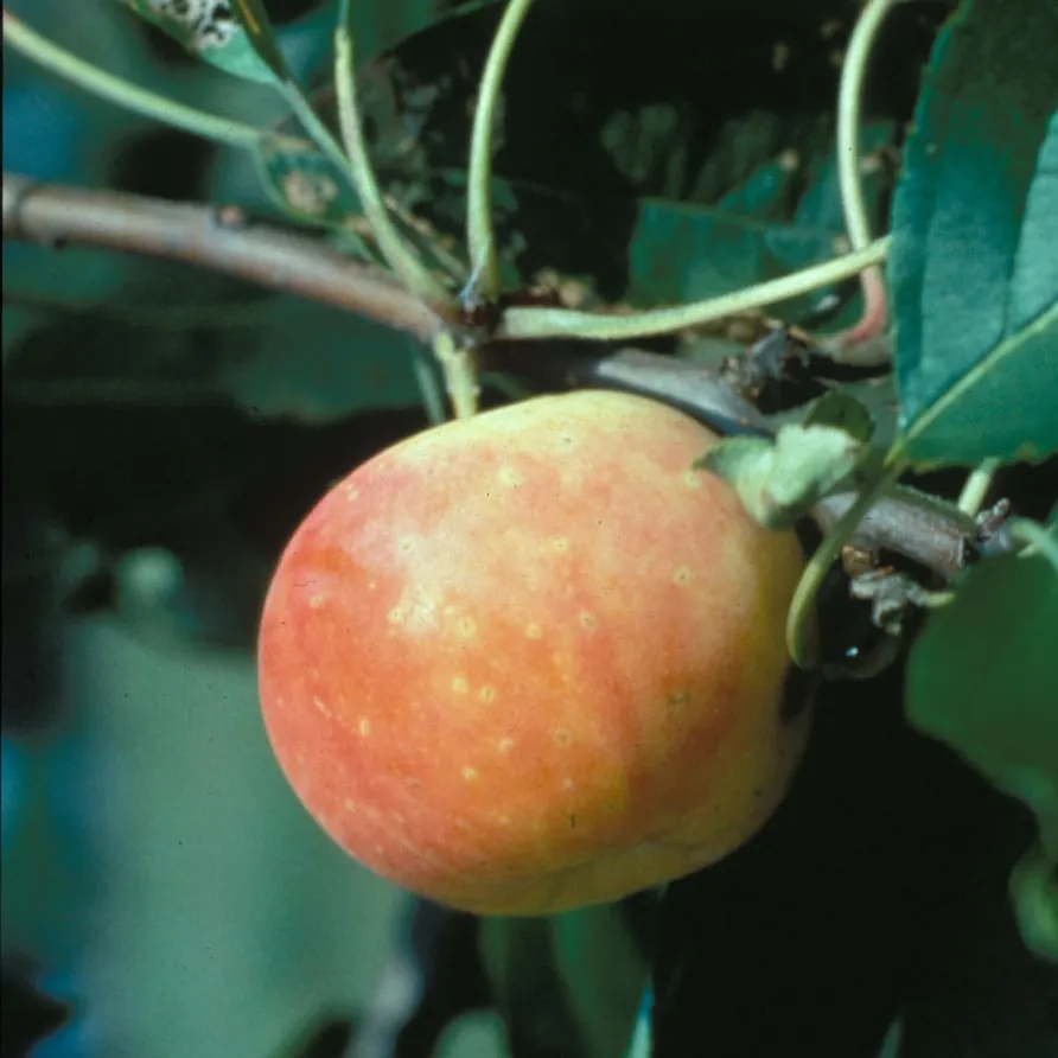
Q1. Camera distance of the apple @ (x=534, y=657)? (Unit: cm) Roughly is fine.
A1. 23 cm

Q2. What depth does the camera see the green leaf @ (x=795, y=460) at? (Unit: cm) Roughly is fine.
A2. 20 cm

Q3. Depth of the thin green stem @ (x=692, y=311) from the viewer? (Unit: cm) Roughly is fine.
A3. 25 cm

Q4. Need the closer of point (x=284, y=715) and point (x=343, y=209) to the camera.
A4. point (x=284, y=715)

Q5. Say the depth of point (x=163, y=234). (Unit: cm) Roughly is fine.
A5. 33 cm

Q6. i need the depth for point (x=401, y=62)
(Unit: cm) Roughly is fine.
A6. 33 cm

